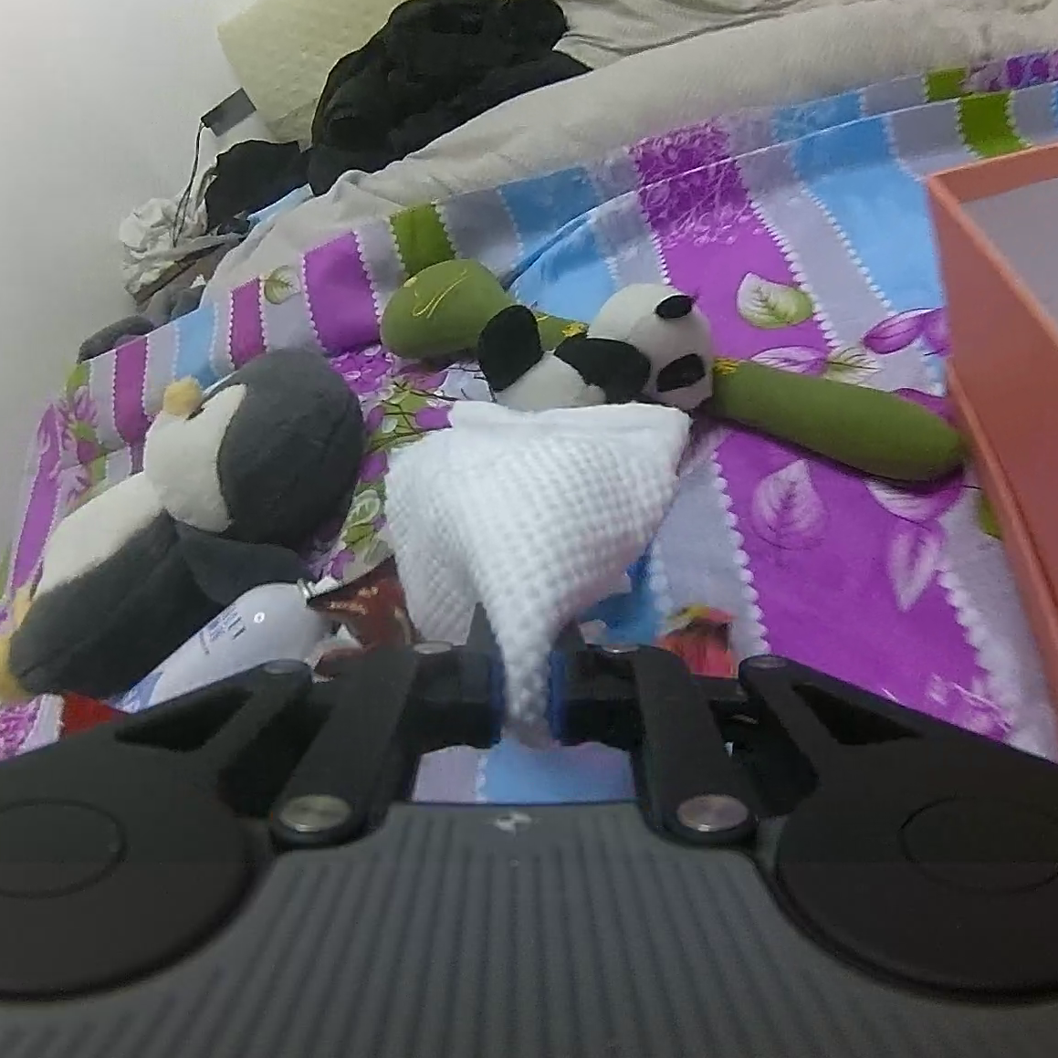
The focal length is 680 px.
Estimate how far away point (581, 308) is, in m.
0.45
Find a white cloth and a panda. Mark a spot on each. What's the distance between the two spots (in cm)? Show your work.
White cloth: at (522, 515), depth ≈ 14.0 cm
Panda: at (654, 318), depth ≈ 28.7 cm
Gap in the image plane ≈ 9.4 cm
Depth gap = 28.7 - 14.0 = 14.7 cm
Straight-line distance = sqrt(gap in the image plane^2 + depth gap^2) = sqrt(9.4^2 + 14.7^2) = 17.4 cm
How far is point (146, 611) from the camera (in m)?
0.35
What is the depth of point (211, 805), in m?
0.06
